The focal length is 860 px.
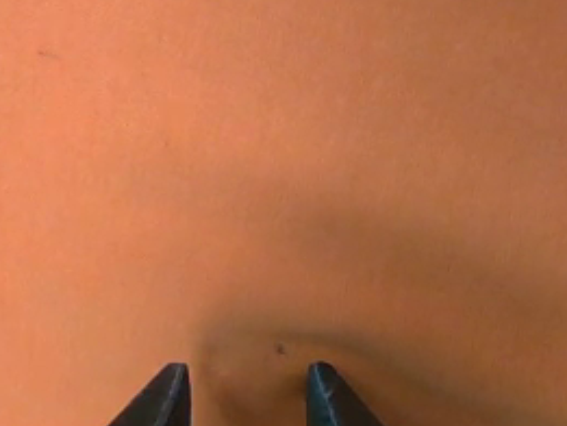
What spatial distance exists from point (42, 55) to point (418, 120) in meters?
0.07

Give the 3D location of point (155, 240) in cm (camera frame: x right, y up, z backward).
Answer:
(-2.4, -0.5, -15.6)

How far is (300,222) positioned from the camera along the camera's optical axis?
14.4 cm

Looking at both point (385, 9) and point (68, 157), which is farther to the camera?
point (68, 157)

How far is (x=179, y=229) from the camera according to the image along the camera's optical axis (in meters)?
0.15

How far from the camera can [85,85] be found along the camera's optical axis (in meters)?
0.15

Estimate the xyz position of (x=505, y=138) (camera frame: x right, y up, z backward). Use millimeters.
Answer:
(33, 11, -129)

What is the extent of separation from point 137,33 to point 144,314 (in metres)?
0.05

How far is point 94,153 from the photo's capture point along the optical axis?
0.16 m

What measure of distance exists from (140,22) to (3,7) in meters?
0.03

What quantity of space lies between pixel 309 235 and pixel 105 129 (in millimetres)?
42

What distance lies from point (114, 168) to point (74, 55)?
0.83 inches

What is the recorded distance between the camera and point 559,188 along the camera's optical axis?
0.13m

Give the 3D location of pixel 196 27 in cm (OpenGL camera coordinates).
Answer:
(-1.5, 3.1, -14.4)

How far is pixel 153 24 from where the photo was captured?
14.6 cm

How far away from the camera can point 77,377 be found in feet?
0.56

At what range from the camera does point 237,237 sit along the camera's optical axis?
0.15 meters

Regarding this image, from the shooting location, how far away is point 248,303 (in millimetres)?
152

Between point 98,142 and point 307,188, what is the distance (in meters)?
0.04
